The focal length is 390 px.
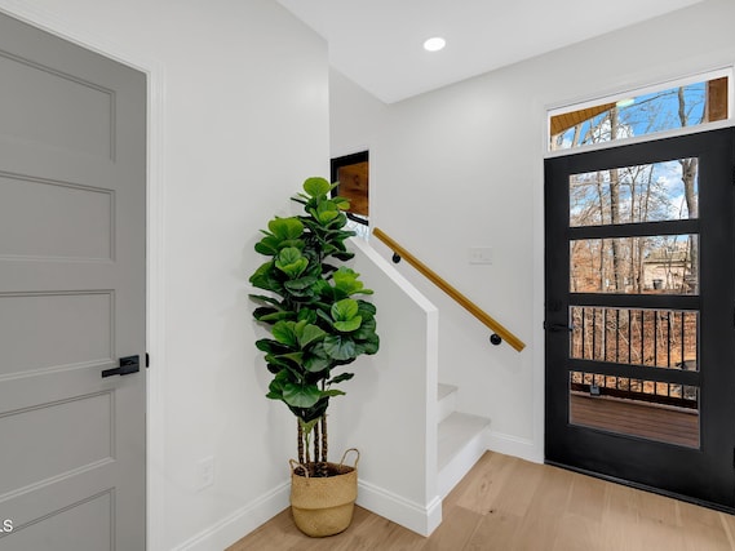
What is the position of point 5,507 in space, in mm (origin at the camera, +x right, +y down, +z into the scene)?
(-1109, 712, 1167)

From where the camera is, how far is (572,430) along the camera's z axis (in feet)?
8.17

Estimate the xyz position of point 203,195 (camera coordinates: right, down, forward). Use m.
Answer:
(-0.72, -0.35, 1.69)

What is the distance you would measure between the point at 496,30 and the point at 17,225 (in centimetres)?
256

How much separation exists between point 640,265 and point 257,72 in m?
2.37

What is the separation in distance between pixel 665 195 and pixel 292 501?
258cm

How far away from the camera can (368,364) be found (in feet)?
6.85

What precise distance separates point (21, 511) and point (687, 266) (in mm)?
3110

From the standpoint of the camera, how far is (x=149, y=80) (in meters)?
1.50

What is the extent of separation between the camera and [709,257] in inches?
83.1

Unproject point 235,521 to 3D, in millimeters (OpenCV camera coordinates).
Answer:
(-617, 1151, 1804)

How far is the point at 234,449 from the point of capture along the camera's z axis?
1819 millimetres

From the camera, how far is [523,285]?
8.80 feet

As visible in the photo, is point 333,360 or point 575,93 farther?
point 575,93

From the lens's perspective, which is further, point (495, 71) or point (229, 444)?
point (495, 71)

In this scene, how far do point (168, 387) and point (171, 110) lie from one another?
1.13m

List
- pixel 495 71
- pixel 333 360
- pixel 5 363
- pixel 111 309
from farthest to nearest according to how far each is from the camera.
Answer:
1. pixel 495 71
2. pixel 333 360
3. pixel 111 309
4. pixel 5 363

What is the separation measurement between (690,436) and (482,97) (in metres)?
2.48

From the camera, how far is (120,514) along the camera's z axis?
1427mm

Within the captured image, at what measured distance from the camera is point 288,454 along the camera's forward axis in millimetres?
2105

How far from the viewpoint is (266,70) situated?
2001 millimetres

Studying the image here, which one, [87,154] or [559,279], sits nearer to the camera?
[87,154]

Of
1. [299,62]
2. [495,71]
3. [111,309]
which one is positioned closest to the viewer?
[111,309]
